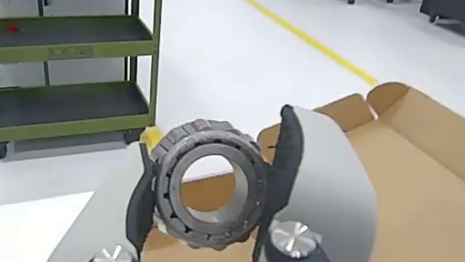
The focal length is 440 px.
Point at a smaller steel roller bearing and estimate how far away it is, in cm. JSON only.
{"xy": [205, 137], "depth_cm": 12.4}
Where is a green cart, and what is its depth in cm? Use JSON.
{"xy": [14, 114], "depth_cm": 164.3}
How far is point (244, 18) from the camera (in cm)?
310.7
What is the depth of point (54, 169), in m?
1.620
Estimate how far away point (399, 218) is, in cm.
48.0
